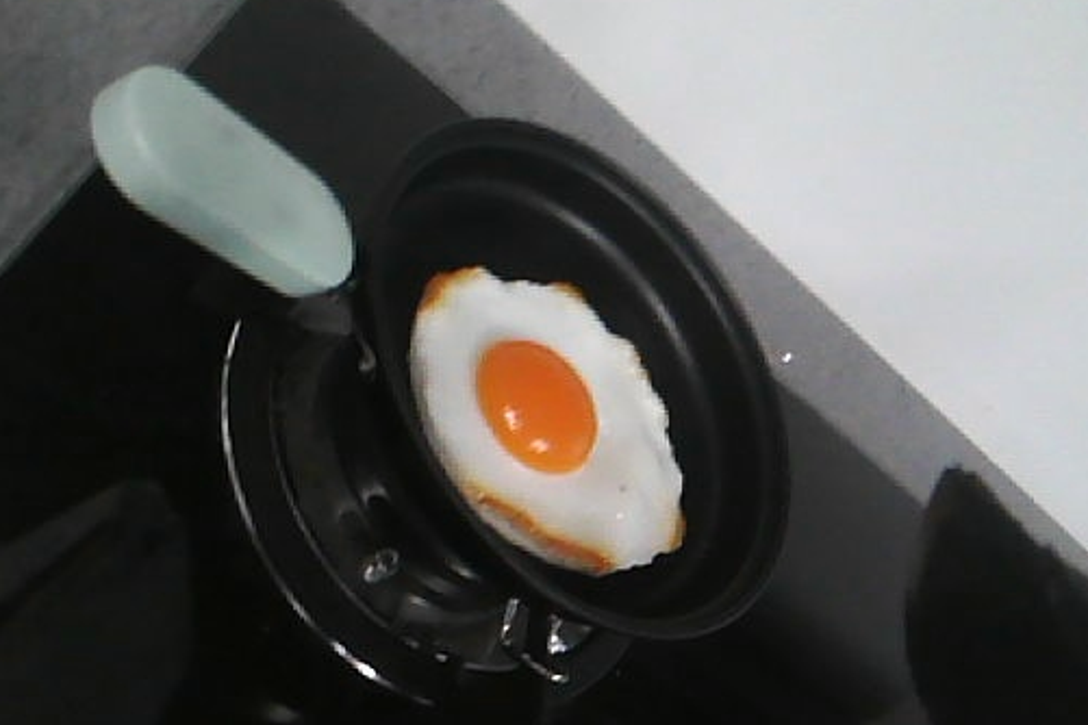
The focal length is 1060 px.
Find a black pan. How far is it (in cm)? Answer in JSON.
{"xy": [507, 198], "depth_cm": 35.0}
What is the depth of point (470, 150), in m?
0.32
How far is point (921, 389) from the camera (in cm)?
68.6
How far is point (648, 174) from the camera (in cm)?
56.8
